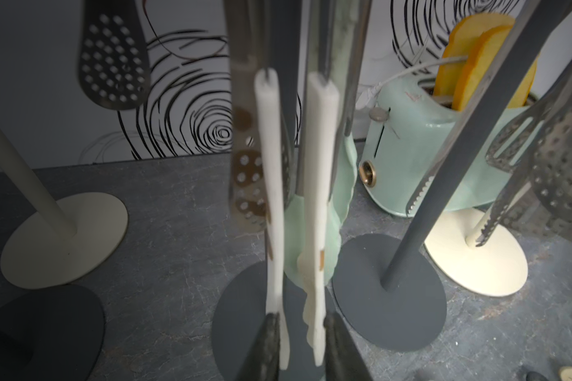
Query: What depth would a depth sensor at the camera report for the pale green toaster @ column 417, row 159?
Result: Its depth is about 13.6 inches.
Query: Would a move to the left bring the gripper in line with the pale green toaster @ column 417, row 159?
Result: no
